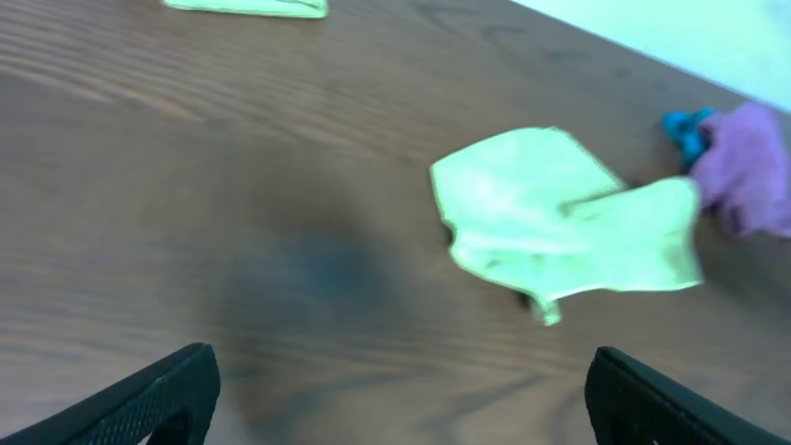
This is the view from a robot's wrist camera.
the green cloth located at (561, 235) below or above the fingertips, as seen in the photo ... above
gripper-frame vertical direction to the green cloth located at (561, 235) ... down
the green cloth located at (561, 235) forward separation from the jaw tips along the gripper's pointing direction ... 10.2 inches
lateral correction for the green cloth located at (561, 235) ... right
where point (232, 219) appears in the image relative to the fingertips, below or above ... above
